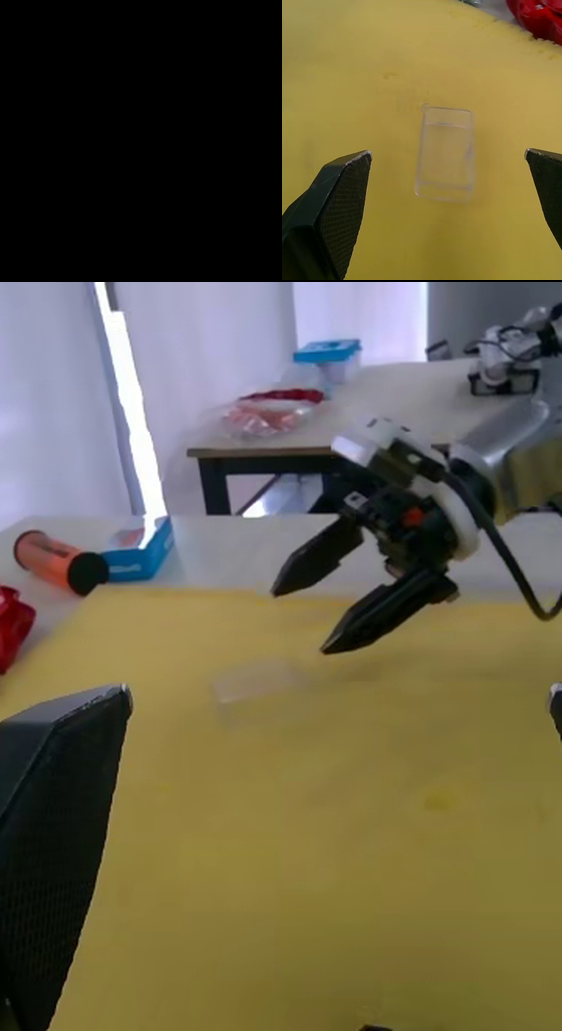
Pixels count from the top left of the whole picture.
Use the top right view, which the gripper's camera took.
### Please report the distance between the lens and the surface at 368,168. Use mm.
100 mm

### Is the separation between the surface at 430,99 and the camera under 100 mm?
no

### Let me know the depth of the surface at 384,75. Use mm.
215 mm

